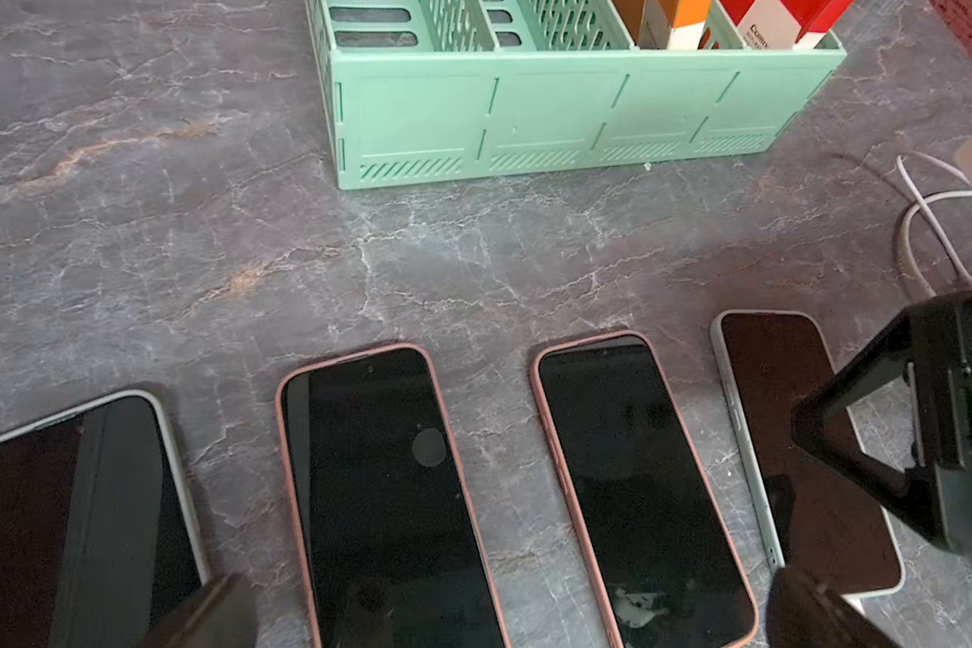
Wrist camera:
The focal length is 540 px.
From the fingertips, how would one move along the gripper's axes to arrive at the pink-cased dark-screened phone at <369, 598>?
Left: 5.8 centimetres, down: 11.7 centimetres and forward: 8.1 centimetres.
